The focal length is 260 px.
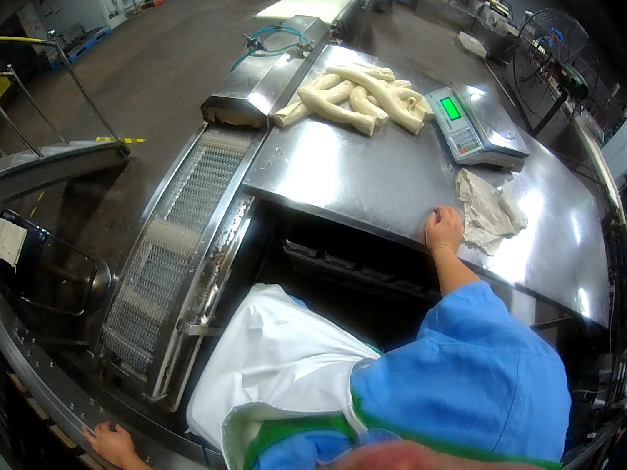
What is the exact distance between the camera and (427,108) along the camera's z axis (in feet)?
2.273

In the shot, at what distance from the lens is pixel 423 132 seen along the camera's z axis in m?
0.697

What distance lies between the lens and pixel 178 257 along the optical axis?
49.8 cm

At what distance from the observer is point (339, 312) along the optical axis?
1.280m

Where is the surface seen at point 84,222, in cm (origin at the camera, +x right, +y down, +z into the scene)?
(-154.7, -9.7, 121.9)

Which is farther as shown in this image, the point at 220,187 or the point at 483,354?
the point at 220,187

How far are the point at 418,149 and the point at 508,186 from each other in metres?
0.315

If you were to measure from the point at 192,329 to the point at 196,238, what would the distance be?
0.663 feet

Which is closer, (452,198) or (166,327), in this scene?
(166,327)

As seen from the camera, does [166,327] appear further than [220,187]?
No

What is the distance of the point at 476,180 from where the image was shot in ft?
1.983

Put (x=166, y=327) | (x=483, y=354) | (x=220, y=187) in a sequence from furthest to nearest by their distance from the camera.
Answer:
(x=220, y=187) > (x=166, y=327) > (x=483, y=354)

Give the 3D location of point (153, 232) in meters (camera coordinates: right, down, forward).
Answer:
(-0.375, -0.009, 0.518)

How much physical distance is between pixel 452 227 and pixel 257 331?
1.673ft

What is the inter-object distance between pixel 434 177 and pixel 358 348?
479mm

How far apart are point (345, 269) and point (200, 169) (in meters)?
0.473

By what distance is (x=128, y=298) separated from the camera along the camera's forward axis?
1.497ft

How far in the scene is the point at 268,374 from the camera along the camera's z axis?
1.649 ft

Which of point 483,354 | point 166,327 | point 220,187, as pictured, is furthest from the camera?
point 220,187

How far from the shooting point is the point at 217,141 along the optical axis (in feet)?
2.061

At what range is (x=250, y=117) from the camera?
0.607m

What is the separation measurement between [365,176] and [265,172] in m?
0.238

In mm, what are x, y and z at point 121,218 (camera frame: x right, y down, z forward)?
(-1308, -126, 1393)
